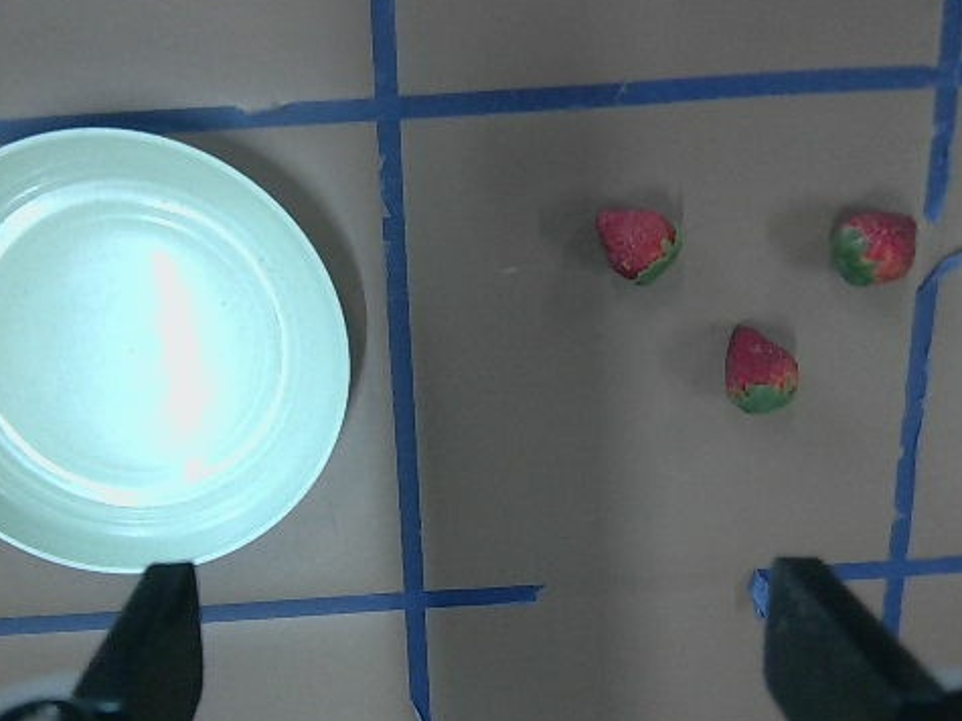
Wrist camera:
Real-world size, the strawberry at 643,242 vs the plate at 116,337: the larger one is the plate.
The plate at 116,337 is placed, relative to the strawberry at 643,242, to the left in this shot.
